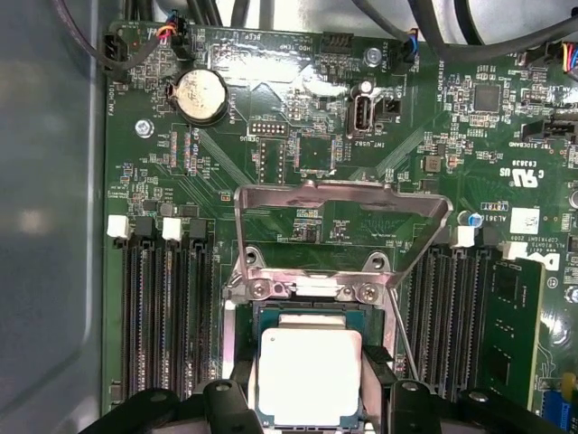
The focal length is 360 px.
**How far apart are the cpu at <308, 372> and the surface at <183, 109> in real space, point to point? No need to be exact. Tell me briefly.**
Best guess: 120 millimeters.

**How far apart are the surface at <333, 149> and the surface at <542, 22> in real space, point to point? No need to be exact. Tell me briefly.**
Best guess: 120 millimeters.

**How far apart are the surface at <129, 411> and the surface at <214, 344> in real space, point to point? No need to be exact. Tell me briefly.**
Best guess: 63 millimeters.

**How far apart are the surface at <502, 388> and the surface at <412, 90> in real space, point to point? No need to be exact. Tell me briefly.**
Best guess: 130 millimeters.

